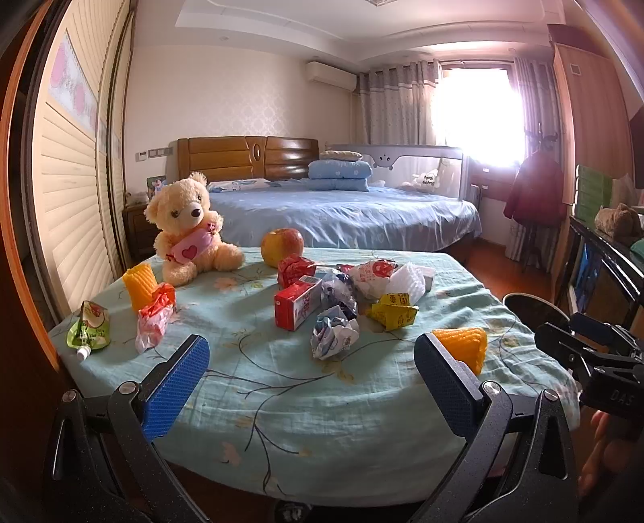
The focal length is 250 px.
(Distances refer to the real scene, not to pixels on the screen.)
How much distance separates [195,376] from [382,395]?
0.20 meters

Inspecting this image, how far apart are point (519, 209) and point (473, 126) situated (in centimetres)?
114.6

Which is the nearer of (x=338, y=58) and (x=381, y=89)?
(x=338, y=58)

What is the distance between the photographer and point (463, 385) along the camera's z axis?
66 millimetres

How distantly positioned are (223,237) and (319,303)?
787 mm

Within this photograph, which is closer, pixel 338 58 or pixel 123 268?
pixel 123 268

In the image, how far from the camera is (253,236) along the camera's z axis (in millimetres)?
798

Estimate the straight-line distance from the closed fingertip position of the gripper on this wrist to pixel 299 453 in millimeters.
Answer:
134

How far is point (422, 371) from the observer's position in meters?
0.10

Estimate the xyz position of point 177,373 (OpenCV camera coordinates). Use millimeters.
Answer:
(-50, 42, 78)

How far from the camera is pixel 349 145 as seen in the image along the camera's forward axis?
2.72 metres

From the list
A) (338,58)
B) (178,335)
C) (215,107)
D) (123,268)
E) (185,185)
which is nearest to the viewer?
(178,335)

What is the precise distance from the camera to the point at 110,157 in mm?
1160

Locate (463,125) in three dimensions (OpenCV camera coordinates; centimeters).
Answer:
(180.7, -163.1, 217.9)

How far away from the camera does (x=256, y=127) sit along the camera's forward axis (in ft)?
8.31

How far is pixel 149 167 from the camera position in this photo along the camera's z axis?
196.5 centimetres

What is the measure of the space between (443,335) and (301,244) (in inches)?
14.20

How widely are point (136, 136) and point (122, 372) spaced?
255.8 cm

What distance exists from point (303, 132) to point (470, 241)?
2387mm

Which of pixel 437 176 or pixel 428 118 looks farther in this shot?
pixel 428 118

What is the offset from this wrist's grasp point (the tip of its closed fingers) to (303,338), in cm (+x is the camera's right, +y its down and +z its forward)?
(-0.9, 6.3, 18.9)

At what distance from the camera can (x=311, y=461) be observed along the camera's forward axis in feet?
0.53

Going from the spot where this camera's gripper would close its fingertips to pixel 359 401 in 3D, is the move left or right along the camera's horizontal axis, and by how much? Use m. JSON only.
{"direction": "right", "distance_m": 0.049}

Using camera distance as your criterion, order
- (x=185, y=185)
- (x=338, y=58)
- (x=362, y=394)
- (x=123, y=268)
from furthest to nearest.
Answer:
(x=338, y=58) > (x=123, y=268) > (x=185, y=185) > (x=362, y=394)

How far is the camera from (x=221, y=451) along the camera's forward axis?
0.533 ft

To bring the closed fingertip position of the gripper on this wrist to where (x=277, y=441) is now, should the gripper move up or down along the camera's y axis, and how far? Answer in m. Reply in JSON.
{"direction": "down", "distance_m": 0.123}

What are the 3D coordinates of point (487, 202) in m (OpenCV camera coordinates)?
(1.992, -0.687, 2.209)
